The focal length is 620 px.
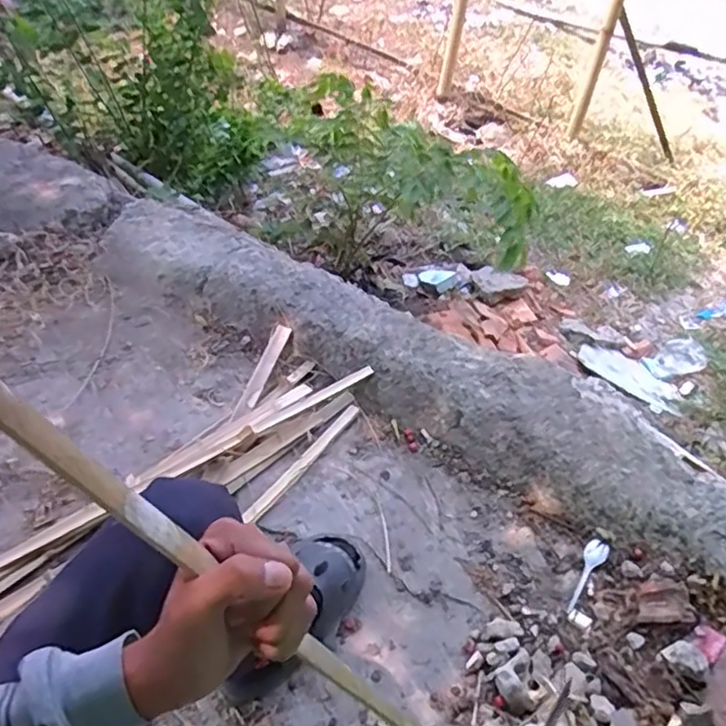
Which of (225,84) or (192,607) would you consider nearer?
(192,607)

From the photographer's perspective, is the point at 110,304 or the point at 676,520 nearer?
the point at 676,520

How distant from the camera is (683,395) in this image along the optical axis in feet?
6.629

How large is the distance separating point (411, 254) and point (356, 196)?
0.664 metres

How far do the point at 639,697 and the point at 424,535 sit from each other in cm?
41.1

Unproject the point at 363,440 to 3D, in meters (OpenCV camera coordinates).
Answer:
(0.001, 0.158, 1.264)

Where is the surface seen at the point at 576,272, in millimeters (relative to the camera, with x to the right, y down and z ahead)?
(911, -385, 2627)

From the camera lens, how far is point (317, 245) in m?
2.408

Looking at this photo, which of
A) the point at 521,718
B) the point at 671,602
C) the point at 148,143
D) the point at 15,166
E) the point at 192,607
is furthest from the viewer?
the point at 148,143

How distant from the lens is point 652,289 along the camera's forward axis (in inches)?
103.10

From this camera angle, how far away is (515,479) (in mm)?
1201

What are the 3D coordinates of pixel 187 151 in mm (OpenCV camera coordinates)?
(-687, -828, 2405)

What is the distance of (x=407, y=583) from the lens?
1.054 metres

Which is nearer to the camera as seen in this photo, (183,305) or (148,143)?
(183,305)

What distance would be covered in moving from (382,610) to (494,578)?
0.210 meters

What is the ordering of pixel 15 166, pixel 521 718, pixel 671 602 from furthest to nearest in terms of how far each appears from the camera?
1. pixel 15 166
2. pixel 671 602
3. pixel 521 718

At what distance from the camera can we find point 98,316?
1.453 meters

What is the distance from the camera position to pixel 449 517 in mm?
1162

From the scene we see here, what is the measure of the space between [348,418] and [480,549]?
0.368 m

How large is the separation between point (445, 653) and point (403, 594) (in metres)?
0.115

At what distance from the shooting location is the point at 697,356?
2293 mm

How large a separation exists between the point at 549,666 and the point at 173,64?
2258 mm

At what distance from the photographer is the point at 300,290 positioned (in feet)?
4.721
